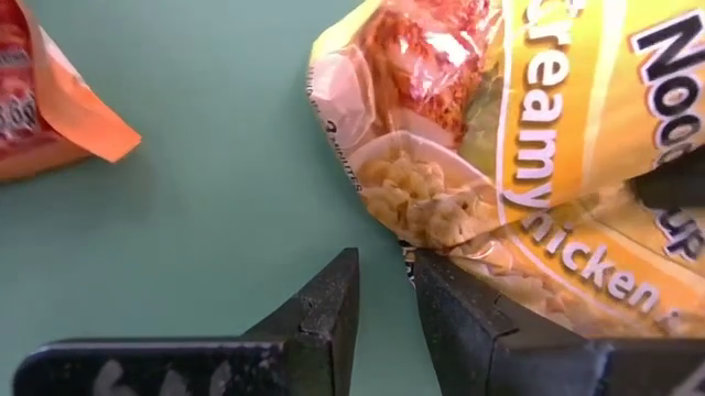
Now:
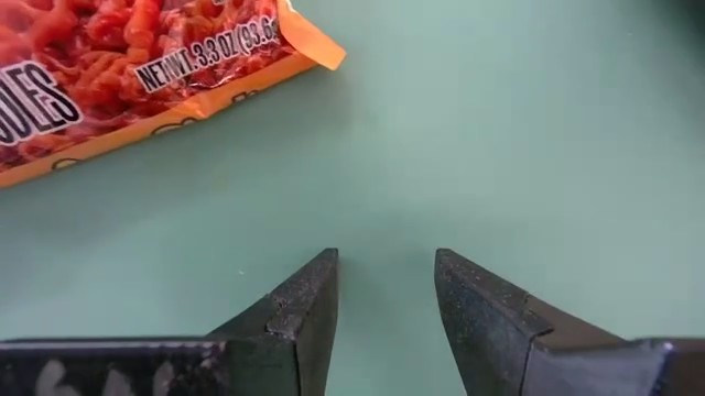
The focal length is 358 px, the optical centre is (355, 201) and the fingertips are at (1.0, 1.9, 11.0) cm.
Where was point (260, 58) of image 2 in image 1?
[7, 146]
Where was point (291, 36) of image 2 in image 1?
[56, 120]
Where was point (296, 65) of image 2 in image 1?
[65, 154]
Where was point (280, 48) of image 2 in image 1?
[39, 134]
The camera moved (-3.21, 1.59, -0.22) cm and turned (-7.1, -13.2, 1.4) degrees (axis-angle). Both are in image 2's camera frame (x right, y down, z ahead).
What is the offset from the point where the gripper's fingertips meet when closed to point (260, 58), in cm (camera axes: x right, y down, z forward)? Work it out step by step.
Same point in image 1: (7, 146)
Lens distortion: small
With the camera's turn undone = (7, 146) rotated by (7.1, 13.2, -1.4) degrees = (133, 119)
Disparity in x = 133 − 260 = -127 px
Pixels from centre = 133 − 355 = -222 px
Depth = (focal length × move right − pixels from centre × move ahead) ÷ disparity = (358 × (-3.21) − (-222) × (-0.22)) ÷ (-127) = (-1149.18 − 48.84) ÷ (-127) = -1198.02 ÷ (-127) = 9.4 cm
Right of the camera = (x − centre x) × depth ÷ focal length = (260 − 355) × 9.4 ÷ 358 = -2.5 cm
Down from the camera = (y − centre y) × depth ÷ focal length = (58 − 201) × 9.4 ÷ 358 = -3.8 cm
Offset = (right, down, depth) − fingertips = (-2.5, -3.8, 9.4) − (1.0, 1.9, 11.0) = (-3.5, -5.7, -1.6) cm
Would closing now pinch that exact spot? no
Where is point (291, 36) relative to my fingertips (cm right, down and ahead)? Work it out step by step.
Same point in image 1: (56, 120)
Lens distortion: small
With the camera's turn undone = (56, 120) rotated by (7.1, 13.2, -1.4) degrees = (166, 93)
Disparity in x = 166 − 291 = -125 px
Pixels from centre = 166 − 355 = -189 px
Depth = (focal length × move right − pixels from centre × move ahead) ÷ disparity = (358 × (-3.21) − (-189) × (-0.22)) ÷ (-125) = (-1149.18 − 41.58) ÷ (-125) = -1190.76 ÷ (-125) = 9.5 cm
Right of the camera = (x − centre x) × depth ÷ focal length = (291 − 355) × 9.5 ÷ 358 = -1.7 cm
Down from the camera = (y − centre y) × depth ÷ focal length = (36 − 201) × 9.5 ÷ 358 = -4.4 cm
Offset = (right, down, depth) − fingertips = (-1.7, -4.4, 9.5) − (1.0, 1.9, 11.0) = (-2.7, -6.3, -1.5) cm
Would closing now pinch that exact spot? no
